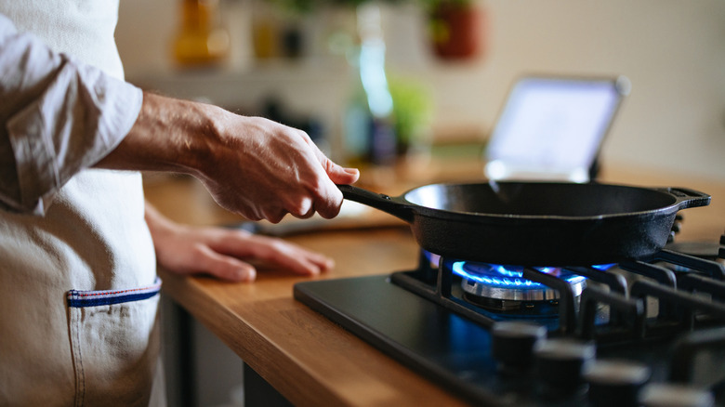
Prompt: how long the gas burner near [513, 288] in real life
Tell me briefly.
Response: Roughly 125 millimetres.

